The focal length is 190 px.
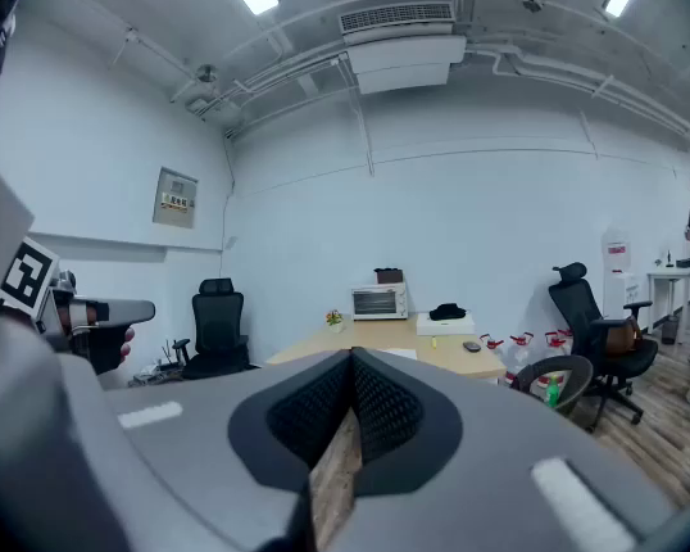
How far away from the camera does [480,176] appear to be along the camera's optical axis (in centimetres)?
132.1

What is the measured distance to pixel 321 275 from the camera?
1.83m

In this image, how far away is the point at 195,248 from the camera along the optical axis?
70.00 inches

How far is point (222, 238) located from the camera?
207.3cm

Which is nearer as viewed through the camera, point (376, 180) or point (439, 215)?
point (439, 215)

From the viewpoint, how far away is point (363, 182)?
1.65 metres

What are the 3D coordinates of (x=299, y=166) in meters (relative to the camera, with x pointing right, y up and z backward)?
(-0.496, 1.154, -1.850)

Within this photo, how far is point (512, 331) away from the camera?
1.32 m

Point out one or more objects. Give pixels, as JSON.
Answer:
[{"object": "notebook", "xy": [402, 353]}]

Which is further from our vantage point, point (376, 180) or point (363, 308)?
point (376, 180)

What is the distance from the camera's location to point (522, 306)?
1282 millimetres

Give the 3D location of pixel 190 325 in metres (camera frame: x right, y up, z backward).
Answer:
(-1.582, -0.534, -1.705)

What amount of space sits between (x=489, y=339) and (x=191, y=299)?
2763mm

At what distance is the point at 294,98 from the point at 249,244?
1.84m

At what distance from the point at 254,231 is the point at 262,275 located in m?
0.51

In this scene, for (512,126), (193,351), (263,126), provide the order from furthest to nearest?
1. (263,126)
2. (193,351)
3. (512,126)

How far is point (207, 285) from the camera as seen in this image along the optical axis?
176.2cm

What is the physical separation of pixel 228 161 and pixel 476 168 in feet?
9.15
